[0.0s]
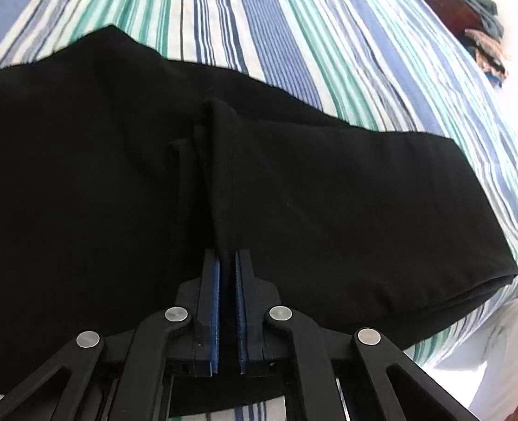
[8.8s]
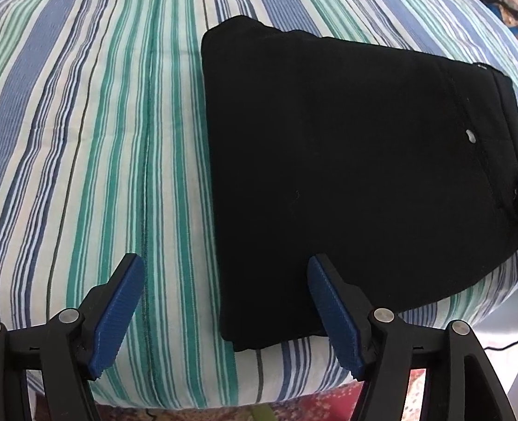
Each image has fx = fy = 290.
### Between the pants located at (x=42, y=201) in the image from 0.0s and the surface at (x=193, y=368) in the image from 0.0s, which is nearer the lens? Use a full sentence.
Of the surface at (x=193, y=368) in the image from 0.0s and the pants located at (x=42, y=201) in the image from 0.0s, nearest the camera position is the surface at (x=193, y=368) in the image from 0.0s.

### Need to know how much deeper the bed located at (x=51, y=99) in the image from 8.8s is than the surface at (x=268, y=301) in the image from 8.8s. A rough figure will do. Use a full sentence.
The bed located at (x=51, y=99) in the image from 8.8s sits deeper in the scene than the surface at (x=268, y=301) in the image from 8.8s, by 3 inches.

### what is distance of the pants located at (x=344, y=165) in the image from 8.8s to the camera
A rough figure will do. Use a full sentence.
From the lens, the pants located at (x=344, y=165) in the image from 8.8s is about 6 inches away.

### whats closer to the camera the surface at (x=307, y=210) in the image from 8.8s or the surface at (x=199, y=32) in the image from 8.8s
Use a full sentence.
When the surface at (x=307, y=210) in the image from 8.8s and the surface at (x=199, y=32) in the image from 8.8s are compared by distance to the camera, the closer is the surface at (x=307, y=210) in the image from 8.8s.

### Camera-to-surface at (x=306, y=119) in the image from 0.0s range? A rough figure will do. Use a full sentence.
The depth of the surface at (x=306, y=119) in the image from 0.0s is 7 inches.

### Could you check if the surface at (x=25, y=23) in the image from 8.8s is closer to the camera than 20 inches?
Yes.

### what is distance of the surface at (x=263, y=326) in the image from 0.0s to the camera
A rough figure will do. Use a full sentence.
Along the camera's viewing axis, the surface at (x=263, y=326) in the image from 0.0s is 3 inches out.

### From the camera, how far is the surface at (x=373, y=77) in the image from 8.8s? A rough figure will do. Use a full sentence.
Measured from the camera, the surface at (x=373, y=77) in the image from 8.8s is 7 inches away.

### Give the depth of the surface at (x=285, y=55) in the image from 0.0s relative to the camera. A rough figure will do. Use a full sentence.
The depth of the surface at (x=285, y=55) in the image from 0.0s is 10 inches.

